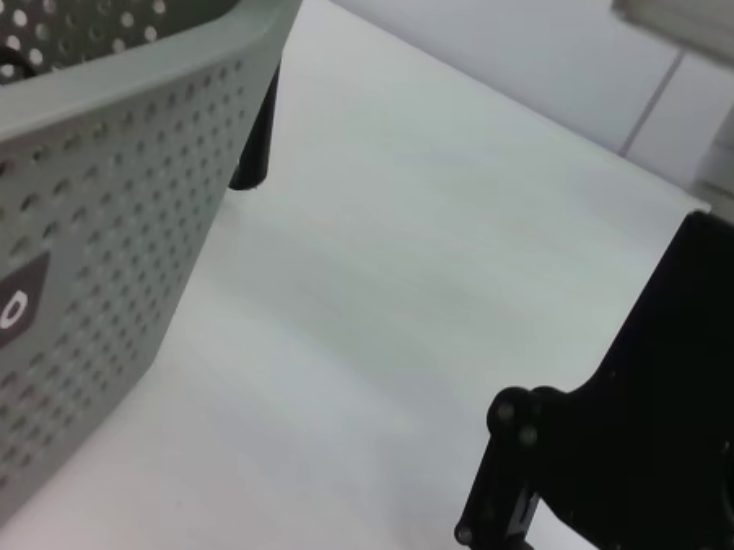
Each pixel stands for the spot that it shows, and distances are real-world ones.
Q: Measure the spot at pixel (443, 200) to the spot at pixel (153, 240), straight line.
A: 371 millimetres
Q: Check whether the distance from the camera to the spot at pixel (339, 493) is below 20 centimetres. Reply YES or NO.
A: NO
